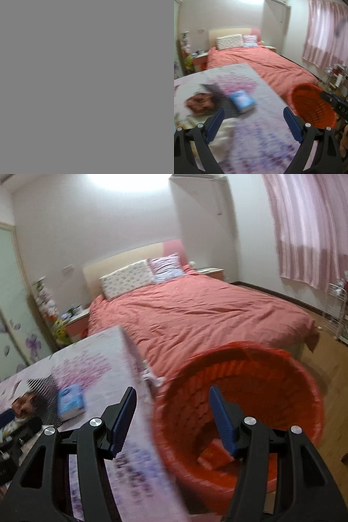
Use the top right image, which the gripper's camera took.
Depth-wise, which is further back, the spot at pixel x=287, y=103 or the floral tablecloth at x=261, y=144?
The spot at pixel x=287, y=103, by depth.

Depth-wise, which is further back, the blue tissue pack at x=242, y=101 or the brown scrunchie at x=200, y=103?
The blue tissue pack, by depth.

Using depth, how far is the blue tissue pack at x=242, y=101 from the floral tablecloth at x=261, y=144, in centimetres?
About 12.6 centimetres apart.

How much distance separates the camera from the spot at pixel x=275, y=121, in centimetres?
Looks like 20.5 centimetres.

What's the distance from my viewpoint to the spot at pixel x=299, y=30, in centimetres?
It's 204.9 centimetres away.

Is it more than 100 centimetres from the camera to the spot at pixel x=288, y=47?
yes

